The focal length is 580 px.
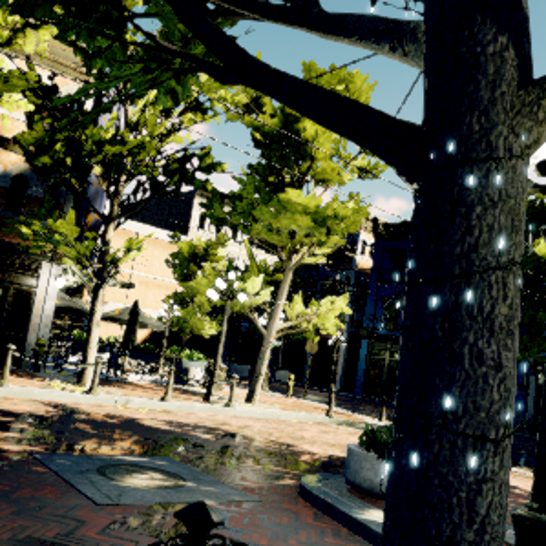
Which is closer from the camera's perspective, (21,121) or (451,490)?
(451,490)

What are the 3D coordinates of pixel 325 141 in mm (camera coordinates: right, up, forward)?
(1341, 3489, 15718)

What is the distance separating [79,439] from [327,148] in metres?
10.3

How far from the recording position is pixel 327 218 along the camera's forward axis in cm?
1609

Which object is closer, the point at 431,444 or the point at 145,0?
the point at 431,444

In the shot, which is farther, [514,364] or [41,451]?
[41,451]

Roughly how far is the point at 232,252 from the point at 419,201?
1757 inches

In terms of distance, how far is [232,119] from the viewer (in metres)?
18.2

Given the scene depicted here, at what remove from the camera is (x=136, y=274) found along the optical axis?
39.4 metres

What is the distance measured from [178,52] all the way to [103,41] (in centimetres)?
117

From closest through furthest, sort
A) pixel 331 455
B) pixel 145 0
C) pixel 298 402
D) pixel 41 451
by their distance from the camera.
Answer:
pixel 145 0 → pixel 41 451 → pixel 331 455 → pixel 298 402

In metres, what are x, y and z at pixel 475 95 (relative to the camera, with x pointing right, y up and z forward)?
(0.55, 0.49, 1.68)

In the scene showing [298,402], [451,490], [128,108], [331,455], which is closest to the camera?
[451,490]

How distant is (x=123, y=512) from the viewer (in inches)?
212

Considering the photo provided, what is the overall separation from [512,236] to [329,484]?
6674mm

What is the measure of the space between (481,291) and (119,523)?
4498mm

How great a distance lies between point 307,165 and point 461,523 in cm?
1551

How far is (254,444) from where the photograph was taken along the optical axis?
428 inches

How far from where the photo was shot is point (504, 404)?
158 cm

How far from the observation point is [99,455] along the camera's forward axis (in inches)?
295

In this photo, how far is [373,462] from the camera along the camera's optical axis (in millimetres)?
7277

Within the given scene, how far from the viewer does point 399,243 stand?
37.8 m

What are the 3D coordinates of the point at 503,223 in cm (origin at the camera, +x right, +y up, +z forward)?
(62, 13, 165)
